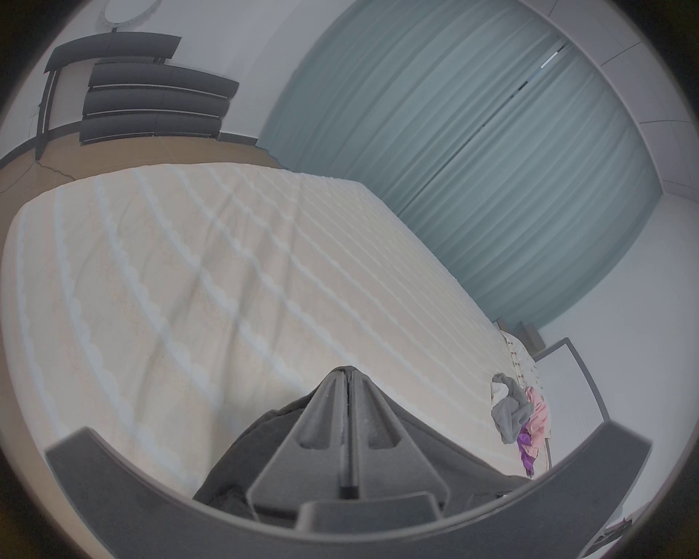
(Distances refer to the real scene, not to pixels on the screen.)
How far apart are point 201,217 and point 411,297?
52.2 centimetres

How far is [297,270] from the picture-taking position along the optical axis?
0.315m

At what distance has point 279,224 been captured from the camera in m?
0.360

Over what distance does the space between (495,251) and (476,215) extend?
0.327 m

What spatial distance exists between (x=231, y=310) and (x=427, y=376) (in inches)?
14.75

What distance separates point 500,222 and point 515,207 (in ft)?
0.539

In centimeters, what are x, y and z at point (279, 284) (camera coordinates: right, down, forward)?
(-10.4, 0.7, 27.1)

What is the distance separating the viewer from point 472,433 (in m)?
0.311

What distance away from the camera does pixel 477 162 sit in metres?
1.034

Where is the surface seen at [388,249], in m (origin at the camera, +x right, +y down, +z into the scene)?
(0.139, -0.105, 0.651)

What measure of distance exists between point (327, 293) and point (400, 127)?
1449 millimetres

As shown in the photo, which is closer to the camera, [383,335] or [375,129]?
[383,335]

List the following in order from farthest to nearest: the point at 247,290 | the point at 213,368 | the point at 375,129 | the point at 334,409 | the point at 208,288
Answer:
the point at 375,129 > the point at 247,290 > the point at 208,288 > the point at 213,368 > the point at 334,409

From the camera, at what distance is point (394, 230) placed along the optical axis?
0.880 meters

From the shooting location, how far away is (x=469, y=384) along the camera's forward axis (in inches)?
17.17

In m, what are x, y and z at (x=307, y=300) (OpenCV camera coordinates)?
(-0.065, 0.033, 0.288)

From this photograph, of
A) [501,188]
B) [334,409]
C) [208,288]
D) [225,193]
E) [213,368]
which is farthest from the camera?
[501,188]

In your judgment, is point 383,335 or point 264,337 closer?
point 264,337

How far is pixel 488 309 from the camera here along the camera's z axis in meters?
1.420

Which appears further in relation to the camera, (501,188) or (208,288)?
(501,188)

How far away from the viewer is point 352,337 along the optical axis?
29.6cm

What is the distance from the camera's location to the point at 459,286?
1.074m

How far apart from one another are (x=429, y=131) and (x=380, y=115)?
1.253 ft
